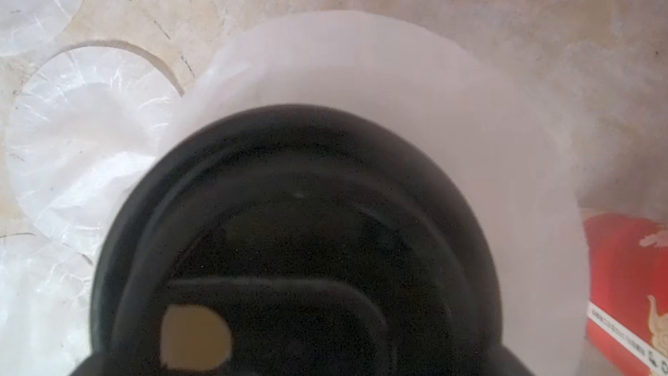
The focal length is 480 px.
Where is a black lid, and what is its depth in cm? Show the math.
Position in the image: (297, 224)
Edges: (96, 267), (477, 375)
Size in the image = sqrt((477 - 96)**2 + (375 - 267)**2) = 396 px
Actual size ~ 8.0 cm
Depth = focal length * actual size / size in the image = 480 * 8.0 / 396 = 9.7 cm
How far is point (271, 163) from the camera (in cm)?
9.4
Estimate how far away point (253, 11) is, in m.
0.293
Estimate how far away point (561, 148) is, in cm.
28.5
